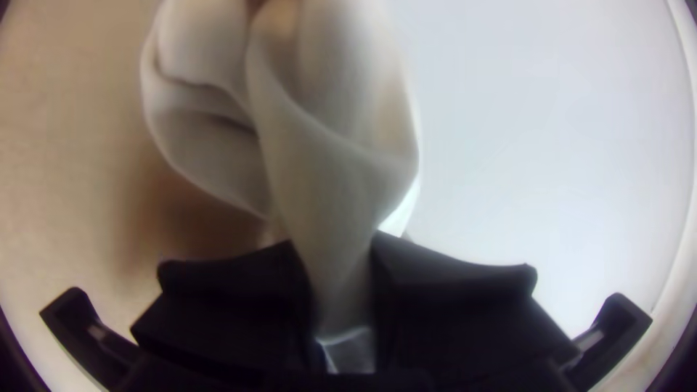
1. Depth of pixel (136,200) from the viewer?
[A] 10.9 cm [B] 2.8 cm [C] 4.4 cm [D] 6.9 cm
[A] 10.9 cm
2. Which is the closer of the two, pixel (329,236) or pixel (170,205)?
[A] pixel (170,205) [B] pixel (329,236)
[B] pixel (329,236)
3. What's the as-the-crow-flies distance from pixel (324,218) to pixel (139,158)?
[A] 20.1 cm [B] 7.9 cm [C] 12.6 cm
[C] 12.6 cm
